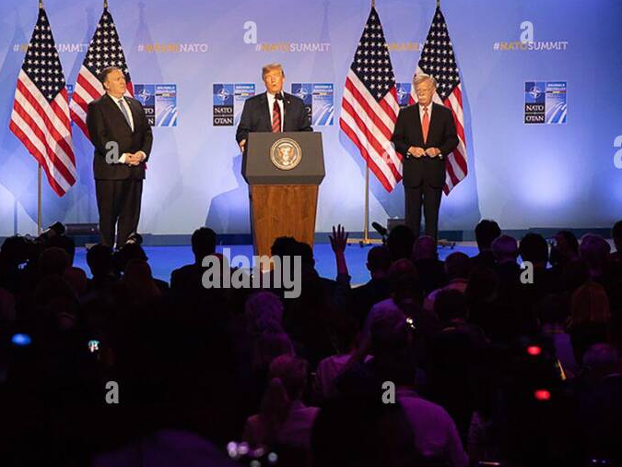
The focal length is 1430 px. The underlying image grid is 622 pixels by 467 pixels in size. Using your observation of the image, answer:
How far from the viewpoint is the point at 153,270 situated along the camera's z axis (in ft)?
45.2

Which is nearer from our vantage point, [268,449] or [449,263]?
[268,449]

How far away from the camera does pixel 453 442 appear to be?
5.18 metres

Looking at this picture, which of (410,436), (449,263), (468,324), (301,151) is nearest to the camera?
(410,436)

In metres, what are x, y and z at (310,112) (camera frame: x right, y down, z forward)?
(-0.01, -1.34, 15.99)

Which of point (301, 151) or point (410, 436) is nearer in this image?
point (410, 436)

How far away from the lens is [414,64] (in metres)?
16.1

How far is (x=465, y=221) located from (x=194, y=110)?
329cm

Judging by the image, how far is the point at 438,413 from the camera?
17.0 feet

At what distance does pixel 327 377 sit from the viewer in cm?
570

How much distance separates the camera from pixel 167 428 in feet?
8.17

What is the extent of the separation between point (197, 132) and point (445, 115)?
123 inches

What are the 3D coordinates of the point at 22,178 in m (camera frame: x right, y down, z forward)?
(-3.18, -0.61, 15.77)

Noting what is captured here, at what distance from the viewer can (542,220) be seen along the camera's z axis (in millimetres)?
16298

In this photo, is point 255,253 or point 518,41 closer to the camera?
point 255,253

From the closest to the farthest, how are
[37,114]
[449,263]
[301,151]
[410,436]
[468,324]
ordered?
[410,436] → [468,324] → [449,263] → [301,151] → [37,114]

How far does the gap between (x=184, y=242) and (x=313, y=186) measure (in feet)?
13.4

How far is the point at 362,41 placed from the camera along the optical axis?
15.6 metres

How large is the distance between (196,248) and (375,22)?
7849 millimetres

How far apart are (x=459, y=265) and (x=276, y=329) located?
7.15ft

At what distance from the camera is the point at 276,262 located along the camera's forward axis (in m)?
7.96

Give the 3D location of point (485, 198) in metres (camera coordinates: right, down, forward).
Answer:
(1.96, -0.39, 16.29)

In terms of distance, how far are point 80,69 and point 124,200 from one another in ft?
6.88
